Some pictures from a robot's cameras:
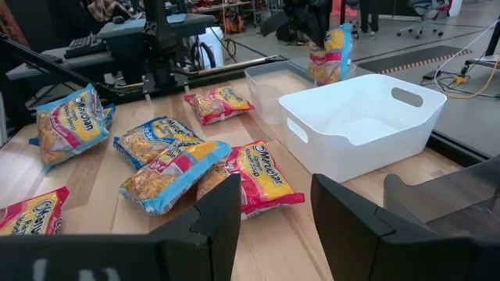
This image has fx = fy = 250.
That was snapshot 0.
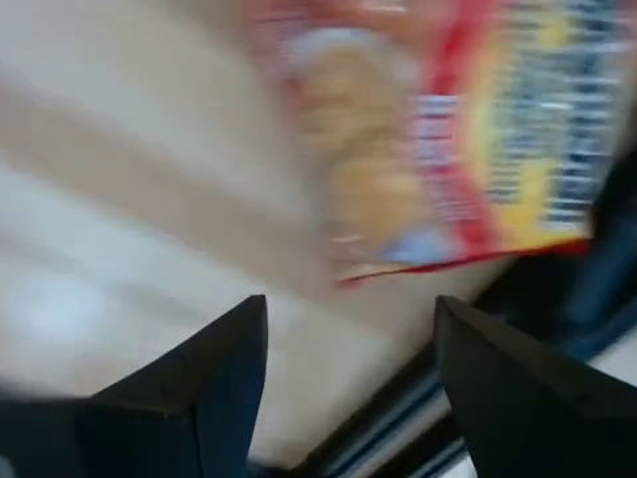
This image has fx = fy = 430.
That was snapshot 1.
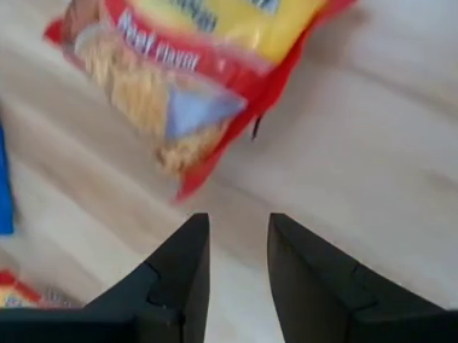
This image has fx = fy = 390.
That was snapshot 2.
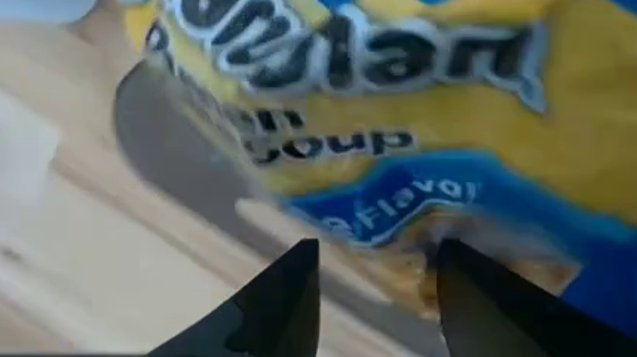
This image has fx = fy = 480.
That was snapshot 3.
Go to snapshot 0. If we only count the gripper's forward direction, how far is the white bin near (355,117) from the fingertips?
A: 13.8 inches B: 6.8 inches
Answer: A
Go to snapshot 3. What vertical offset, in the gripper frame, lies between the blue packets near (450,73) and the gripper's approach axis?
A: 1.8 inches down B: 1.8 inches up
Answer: B
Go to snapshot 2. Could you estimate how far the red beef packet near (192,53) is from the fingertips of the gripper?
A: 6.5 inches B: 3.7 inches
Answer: B
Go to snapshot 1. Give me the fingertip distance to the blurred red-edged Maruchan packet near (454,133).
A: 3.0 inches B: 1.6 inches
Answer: A
